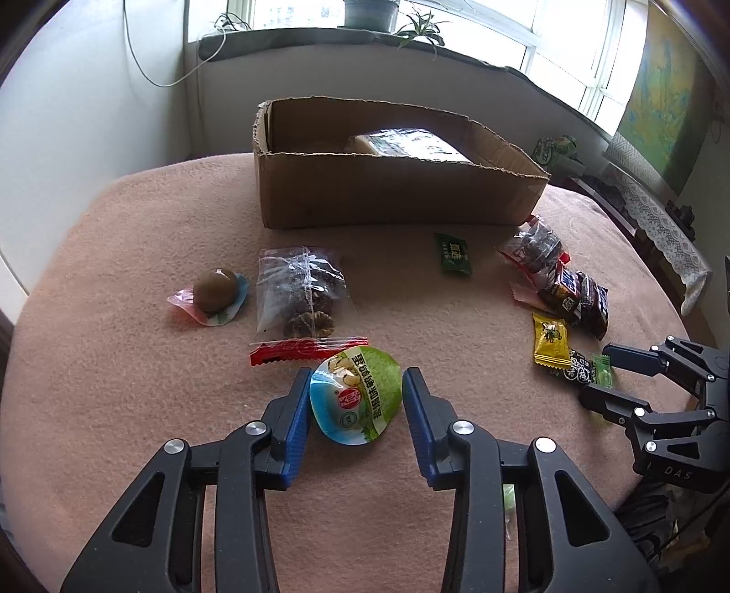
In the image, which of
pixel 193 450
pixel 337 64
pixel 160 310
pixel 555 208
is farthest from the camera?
pixel 337 64

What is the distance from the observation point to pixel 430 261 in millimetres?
194

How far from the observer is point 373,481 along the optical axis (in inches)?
4.04

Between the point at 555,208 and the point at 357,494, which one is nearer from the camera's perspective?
the point at 357,494

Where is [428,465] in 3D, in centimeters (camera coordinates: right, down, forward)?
(1.9, 4.6, 6.9)

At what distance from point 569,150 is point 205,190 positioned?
1.069 meters

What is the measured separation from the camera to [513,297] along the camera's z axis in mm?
184

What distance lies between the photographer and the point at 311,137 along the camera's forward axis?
0.279 m

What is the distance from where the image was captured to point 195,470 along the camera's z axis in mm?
60

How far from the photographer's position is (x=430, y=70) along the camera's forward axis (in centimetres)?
53.4

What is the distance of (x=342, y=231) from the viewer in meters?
0.202

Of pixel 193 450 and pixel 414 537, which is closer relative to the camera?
pixel 193 450

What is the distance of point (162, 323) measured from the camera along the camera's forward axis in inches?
5.28

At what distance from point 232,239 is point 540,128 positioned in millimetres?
1052

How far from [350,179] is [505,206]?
0.481ft

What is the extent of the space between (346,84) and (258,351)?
71.1 cm

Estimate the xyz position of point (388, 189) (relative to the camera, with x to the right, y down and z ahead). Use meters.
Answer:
(0.019, -0.078, 0.179)

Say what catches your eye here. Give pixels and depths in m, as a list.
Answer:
- tabletop (137,434): 0.093 m
- round green-lidded cup (356,395): 0.106 m
- cardboard box (393,192): 0.183 m
